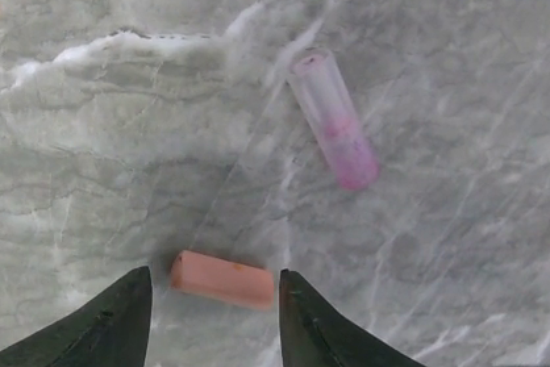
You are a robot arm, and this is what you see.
(1) If a text caption were centered exactly between the red-orange pen cap located at column 221, row 278 and the pink cap located at column 333, row 122, on which side of the caption would the pink cap located at column 333, row 122 be: left or right?
Solution: right
(2) Seen by the camera, which item is not farther left, the red-orange pen cap located at column 221, row 278 or the pink cap located at column 333, row 122?
Solution: the pink cap
